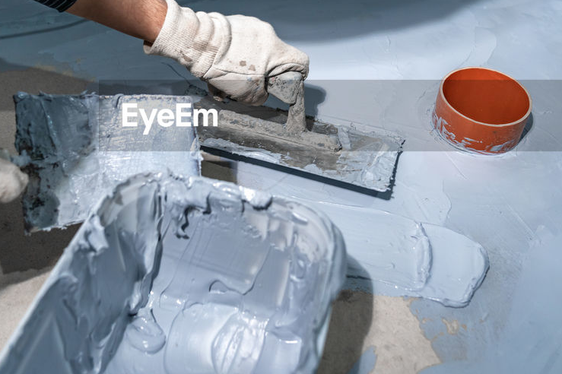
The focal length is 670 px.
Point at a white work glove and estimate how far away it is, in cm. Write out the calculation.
Position in the image: (227, 51)
Endpoints: (161, 30), (306, 76)
Span in pixels = √((306 − 161)² + (76 − 30)²) = 152 px
Real span ≈ 15.8 cm
Depth = focal length × real span / span in pixels = 670 × 15.8 / 152 = 69.6 cm
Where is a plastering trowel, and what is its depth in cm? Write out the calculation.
Position in the image: (301, 138)
Endpoints: (196, 106), (395, 164)
Span in pixels = √((395 − 196)² + (164 − 106)²) = 207 px
Real span ≈ 23.4 cm
Depth = focal length × real span / span in pixels = 670 × 23.4 / 207 = 75.7 cm
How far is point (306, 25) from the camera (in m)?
0.960
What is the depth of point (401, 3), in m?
1.007
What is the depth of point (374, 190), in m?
0.745
